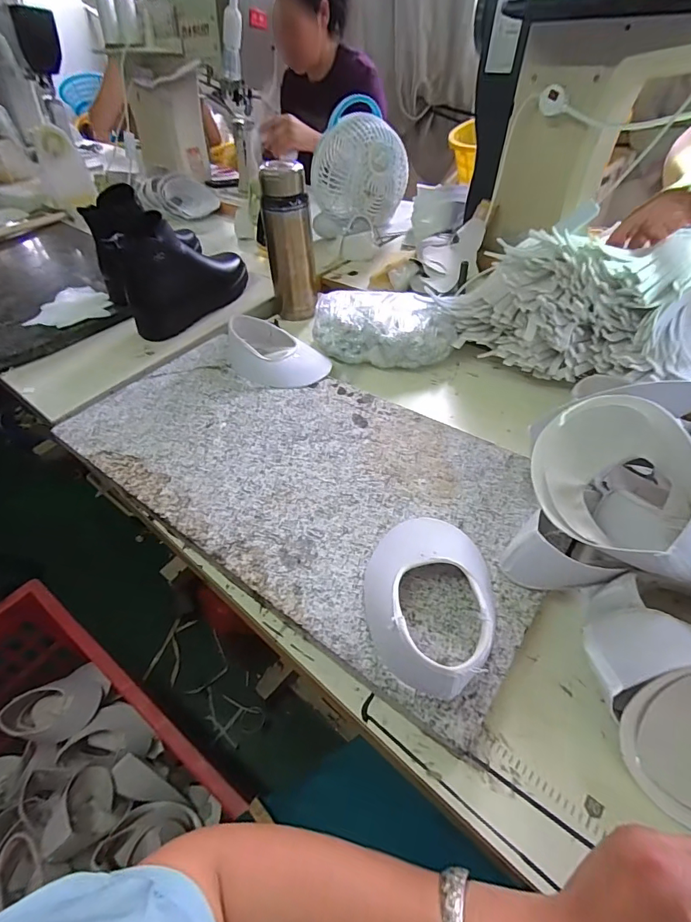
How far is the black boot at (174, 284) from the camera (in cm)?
76.2
